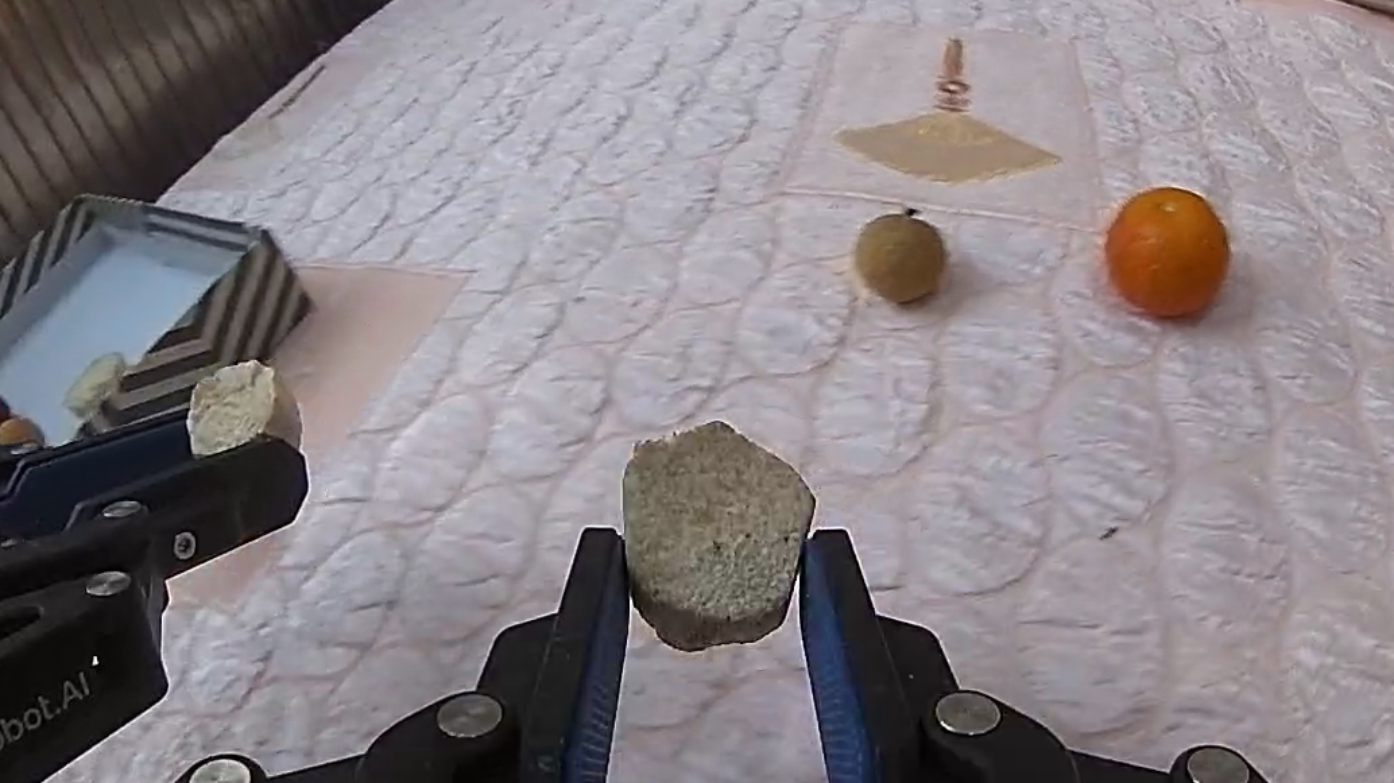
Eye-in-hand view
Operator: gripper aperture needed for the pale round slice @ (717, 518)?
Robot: Approximately 27 mm.
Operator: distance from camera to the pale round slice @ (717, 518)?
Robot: Approximately 120 mm.
